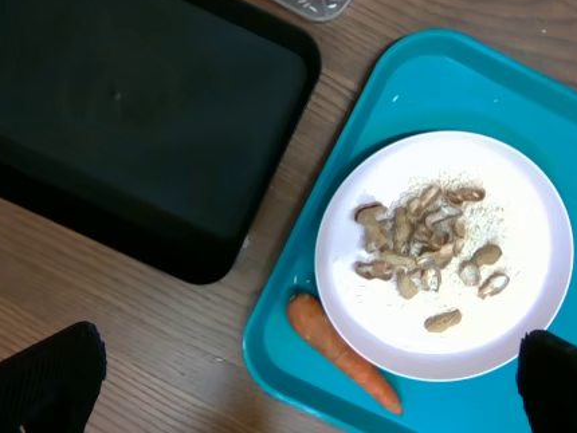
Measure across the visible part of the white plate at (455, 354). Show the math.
Physical span ≈ 18.5 cm
Edges: (352, 346), (534, 164)
Span in pixels = √((534 − 352)² + (346 − 164)²) = 257 px
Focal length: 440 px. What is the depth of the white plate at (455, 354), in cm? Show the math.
Distance from the camera = focal length × physical span ÷ span in pixels = 440 × 18.5 ÷ 257 = 31.7 cm
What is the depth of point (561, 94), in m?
0.305
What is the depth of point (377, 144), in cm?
32.2
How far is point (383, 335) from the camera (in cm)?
33.6
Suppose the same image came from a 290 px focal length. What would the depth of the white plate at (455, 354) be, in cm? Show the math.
Distance from the camera = focal length × physical span ÷ span in pixels = 290 × 18.5 ÷ 257 = 20.9 cm
